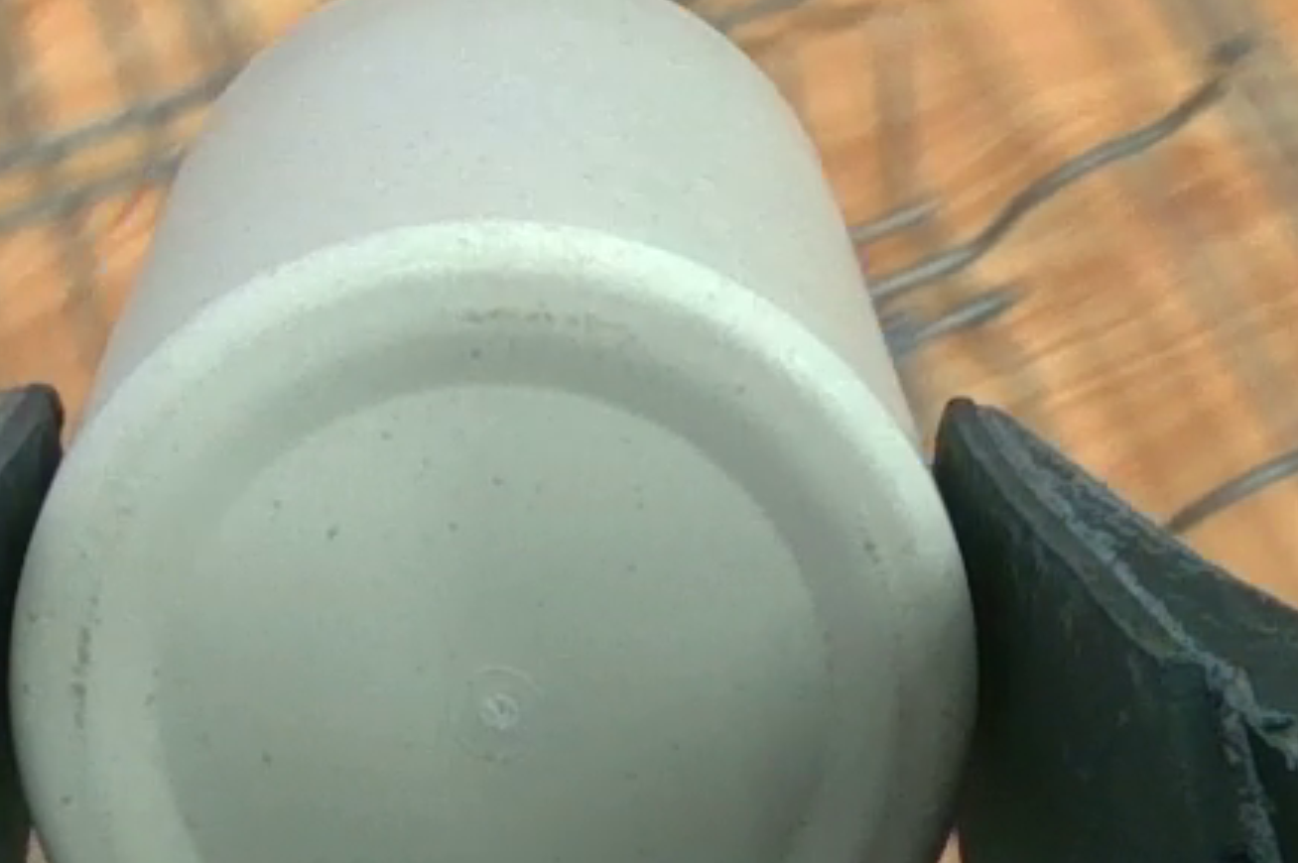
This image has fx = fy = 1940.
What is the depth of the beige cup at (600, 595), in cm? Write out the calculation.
Physical size ≈ 5.7 cm
Endpoints: (86, 402), (970, 734)
Apparent size = sqrt((970 - 86)^2 + (734 - 402)^2) = 944 px
Depth = focal length * physical size / apparent size = 1940 * 5.7 / 944 = 11.7 cm
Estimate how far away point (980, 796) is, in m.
0.130
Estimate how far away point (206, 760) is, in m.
0.116
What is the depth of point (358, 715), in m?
0.115
